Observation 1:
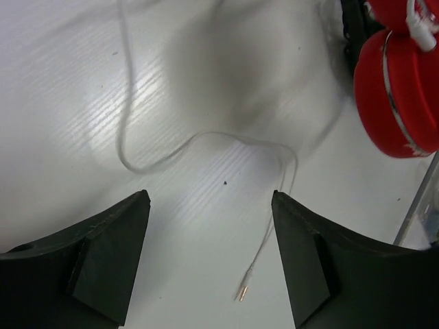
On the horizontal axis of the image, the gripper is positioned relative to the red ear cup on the left.
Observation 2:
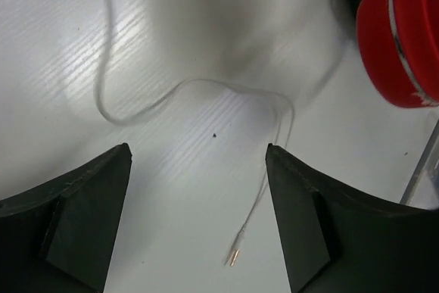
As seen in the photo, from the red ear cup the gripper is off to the left.
